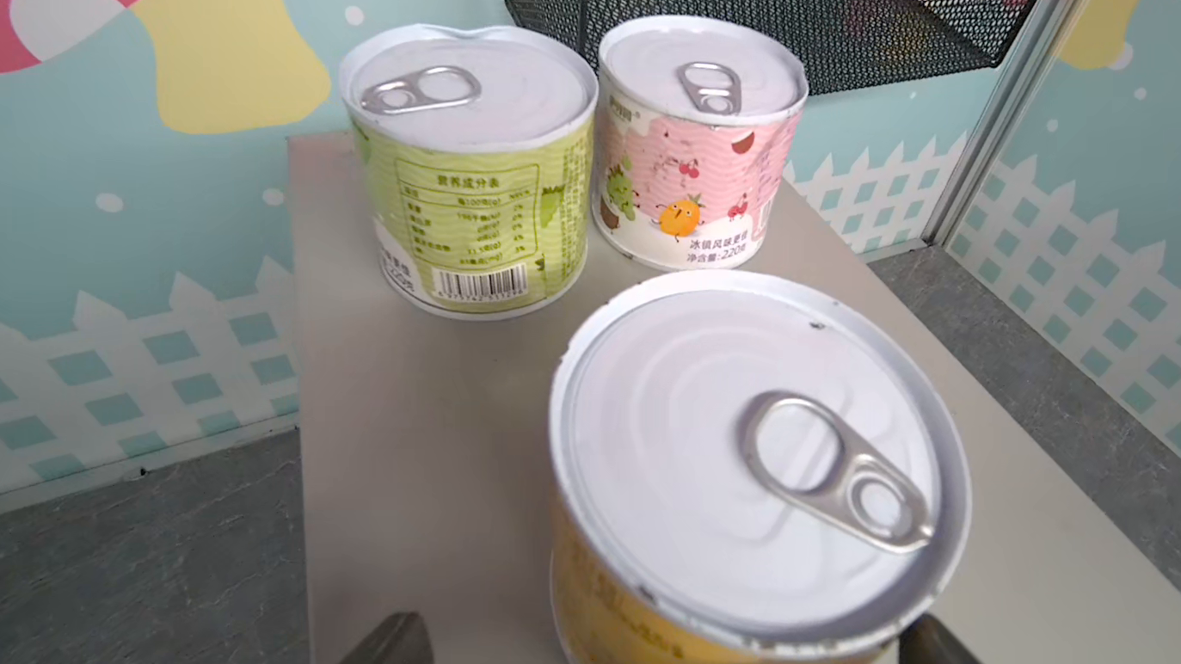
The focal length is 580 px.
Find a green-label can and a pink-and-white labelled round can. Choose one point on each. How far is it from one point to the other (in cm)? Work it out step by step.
Green-label can: at (470, 107), depth ≈ 16.7 cm
Pink-and-white labelled round can: at (699, 82), depth ≈ 19.8 cm
Gap in the image plane ≈ 7.1 cm
Depth gap = 19.8 − 16.7 = 3.1 cm
Distance = √(gap in the image plane² + depth gap²) = √(7.1² + 3.1²) = 7.7 cm
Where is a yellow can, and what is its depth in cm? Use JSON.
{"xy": [762, 515], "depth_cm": 9.3}
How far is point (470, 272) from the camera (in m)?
0.180
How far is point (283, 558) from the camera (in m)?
0.470
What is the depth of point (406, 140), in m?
0.151
